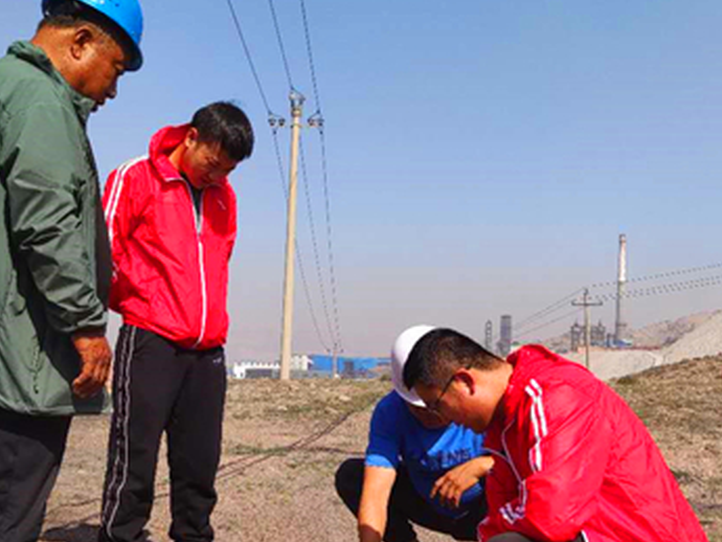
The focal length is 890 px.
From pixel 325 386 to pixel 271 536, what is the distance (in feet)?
39.1

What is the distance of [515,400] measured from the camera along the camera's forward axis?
2.55 metres

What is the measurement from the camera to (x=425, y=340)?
278 cm

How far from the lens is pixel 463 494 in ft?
11.4

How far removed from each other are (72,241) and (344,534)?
2.96 m

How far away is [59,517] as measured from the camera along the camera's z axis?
479 centimetres

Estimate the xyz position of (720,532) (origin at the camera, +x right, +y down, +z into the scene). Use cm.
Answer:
(198, 145, 497)

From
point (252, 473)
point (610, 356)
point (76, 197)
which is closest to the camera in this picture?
point (76, 197)

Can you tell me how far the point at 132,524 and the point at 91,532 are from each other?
134cm

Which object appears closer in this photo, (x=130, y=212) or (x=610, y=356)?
(x=130, y=212)

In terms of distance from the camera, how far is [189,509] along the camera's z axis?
3.54m

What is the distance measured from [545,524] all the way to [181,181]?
76.6 inches

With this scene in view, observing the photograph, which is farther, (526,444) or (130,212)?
(130,212)

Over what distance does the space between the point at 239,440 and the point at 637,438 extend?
685cm

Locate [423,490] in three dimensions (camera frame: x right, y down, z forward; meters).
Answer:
(0.25, 0.89, 3.57)

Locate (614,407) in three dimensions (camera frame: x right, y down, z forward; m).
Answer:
(0.73, 0.40, 2.61)

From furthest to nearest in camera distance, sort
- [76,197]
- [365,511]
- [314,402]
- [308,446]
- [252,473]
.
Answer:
[314,402]
[308,446]
[252,473]
[365,511]
[76,197]

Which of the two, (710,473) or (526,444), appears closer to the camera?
(526,444)

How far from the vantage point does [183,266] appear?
3462 millimetres

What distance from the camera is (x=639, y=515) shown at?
2470mm

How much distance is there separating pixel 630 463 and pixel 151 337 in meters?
1.83

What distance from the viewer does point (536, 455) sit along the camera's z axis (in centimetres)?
244

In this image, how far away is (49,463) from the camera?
7.85 feet
